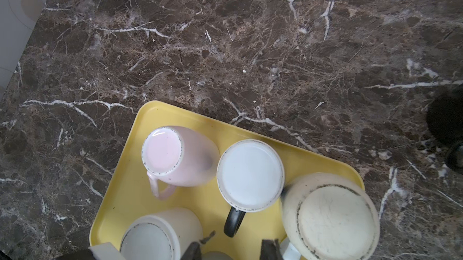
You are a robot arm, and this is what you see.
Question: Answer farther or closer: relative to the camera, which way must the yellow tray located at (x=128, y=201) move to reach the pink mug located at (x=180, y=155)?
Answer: closer

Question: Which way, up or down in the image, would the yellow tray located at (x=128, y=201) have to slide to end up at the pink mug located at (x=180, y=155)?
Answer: up

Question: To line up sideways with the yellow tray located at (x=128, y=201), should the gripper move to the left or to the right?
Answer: left

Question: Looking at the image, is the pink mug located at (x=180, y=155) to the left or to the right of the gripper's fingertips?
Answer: left

